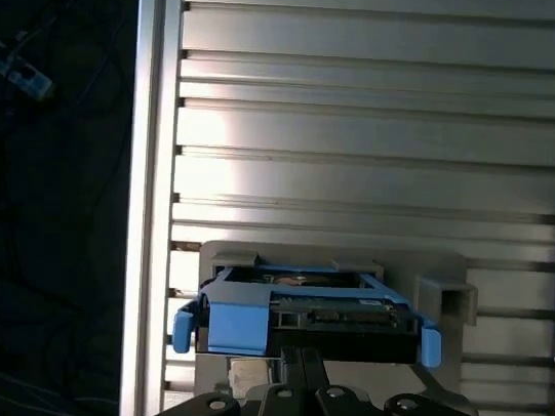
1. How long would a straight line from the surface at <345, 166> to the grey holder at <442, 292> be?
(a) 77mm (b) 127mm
b
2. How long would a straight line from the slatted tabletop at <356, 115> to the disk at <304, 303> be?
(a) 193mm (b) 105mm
a
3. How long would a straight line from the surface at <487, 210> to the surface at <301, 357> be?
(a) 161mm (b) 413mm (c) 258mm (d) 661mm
c
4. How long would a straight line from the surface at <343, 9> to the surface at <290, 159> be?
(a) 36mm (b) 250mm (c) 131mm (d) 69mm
c
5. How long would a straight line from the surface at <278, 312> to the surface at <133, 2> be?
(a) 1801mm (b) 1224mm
b
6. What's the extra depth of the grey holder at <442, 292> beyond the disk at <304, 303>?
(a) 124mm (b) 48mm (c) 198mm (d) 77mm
a
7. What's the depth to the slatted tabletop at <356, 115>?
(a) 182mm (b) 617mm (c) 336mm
c
